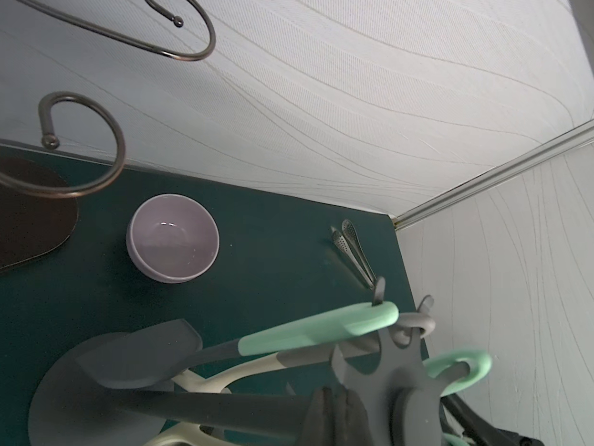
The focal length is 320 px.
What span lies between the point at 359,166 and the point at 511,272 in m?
0.446

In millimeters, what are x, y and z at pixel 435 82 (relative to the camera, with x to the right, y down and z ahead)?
(202, -191, 448)

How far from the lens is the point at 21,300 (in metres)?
0.387

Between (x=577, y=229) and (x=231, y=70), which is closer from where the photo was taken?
(x=231, y=70)

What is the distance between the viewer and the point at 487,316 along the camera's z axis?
738mm

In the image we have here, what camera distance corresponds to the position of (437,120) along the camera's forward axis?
1.742 ft

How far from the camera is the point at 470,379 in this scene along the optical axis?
0.133 meters

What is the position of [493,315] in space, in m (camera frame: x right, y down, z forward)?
(0.481, 0.213, 0.729)

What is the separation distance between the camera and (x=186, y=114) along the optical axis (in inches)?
17.57

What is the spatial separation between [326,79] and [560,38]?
323mm

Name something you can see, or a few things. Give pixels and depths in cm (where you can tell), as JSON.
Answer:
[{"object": "lilac bowl", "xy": [160, 270], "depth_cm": 46.3}, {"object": "rack", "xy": [408, 413], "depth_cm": 10.7}, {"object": "spatula", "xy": [140, 353]}]

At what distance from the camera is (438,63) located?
416 millimetres

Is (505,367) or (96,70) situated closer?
(96,70)

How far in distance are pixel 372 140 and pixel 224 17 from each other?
1.032ft

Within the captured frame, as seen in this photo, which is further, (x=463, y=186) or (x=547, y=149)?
(x=463, y=186)

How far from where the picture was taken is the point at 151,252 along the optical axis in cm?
46.9

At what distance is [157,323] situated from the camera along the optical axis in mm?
455

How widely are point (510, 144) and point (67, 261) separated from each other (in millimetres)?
794
